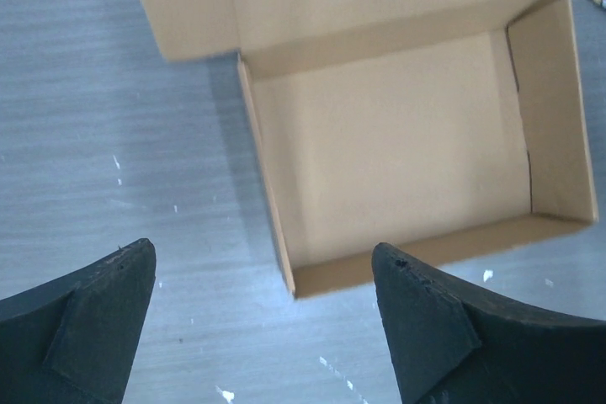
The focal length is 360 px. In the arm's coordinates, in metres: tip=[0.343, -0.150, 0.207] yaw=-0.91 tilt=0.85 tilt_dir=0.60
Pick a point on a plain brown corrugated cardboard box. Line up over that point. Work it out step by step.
Plain brown corrugated cardboard box: pixel (413, 94)
Going straight down, the gripper lands at: (252, 218)
Error right in the picture: about 0.150 m
Error up in the picture: about 0.114 m
Picture right, in the arm's axes = (cos(yaw), sin(yaw)) = (cos(-0.91), sin(-0.91)) = (0.614, -0.790)
Picture up, in the arm's axes = (-sin(yaw), cos(yaw)) = (0.790, 0.614)
Move = error right * picture right + error up * picture up = 0.150 * (0.614, -0.790) + 0.114 * (0.790, 0.614) = (0.182, -0.049) m
Goal = tip + move = (0.343, -0.150) + (0.182, -0.049) = (0.525, -0.199) m
Length of the move = sqrt(0.182^2 + (-0.049)^2) = 0.188 m
Lined up before moving (within 0.02 m)? 0.188 >= 0.02, so no
